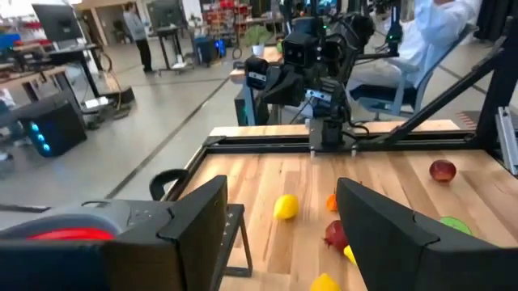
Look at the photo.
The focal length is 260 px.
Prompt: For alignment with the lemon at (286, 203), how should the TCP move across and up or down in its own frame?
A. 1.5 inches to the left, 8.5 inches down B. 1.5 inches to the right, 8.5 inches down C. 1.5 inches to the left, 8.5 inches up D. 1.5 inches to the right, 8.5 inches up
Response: B. 1.5 inches to the right, 8.5 inches down

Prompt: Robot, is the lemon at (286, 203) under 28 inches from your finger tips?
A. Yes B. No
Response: A. Yes

